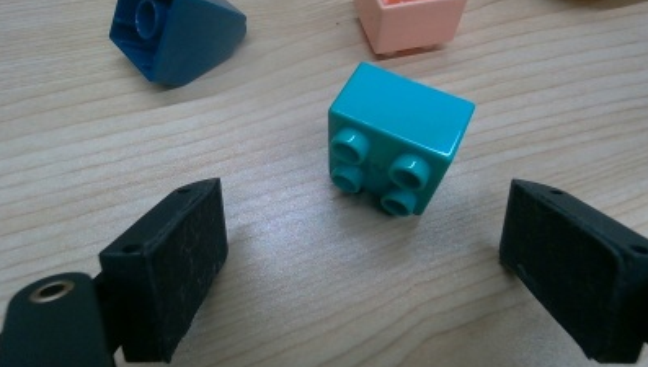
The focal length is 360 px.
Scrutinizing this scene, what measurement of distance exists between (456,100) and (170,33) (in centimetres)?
9.2

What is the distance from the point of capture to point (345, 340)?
0.09m

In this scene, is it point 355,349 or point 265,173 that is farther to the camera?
point 265,173

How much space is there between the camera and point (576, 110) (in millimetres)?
125

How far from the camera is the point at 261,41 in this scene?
144 mm

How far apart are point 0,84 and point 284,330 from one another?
142 mm

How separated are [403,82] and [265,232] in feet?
0.19

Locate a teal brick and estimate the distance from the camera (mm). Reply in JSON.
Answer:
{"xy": [400, 147], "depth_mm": 84}

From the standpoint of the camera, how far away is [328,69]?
136mm

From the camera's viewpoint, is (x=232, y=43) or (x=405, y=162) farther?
(x=232, y=43)

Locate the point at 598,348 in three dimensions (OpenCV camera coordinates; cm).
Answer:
(4.8, 2.9, 6.1)

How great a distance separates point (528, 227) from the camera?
0.258 feet

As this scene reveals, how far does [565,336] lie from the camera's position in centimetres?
9.1

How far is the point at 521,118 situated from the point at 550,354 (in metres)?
0.08

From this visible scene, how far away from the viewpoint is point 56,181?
11.5 cm

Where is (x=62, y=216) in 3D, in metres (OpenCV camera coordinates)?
(-0.080, 0.010, 0.110)

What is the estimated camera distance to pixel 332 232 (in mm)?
106

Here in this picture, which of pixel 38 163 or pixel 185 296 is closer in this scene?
pixel 185 296
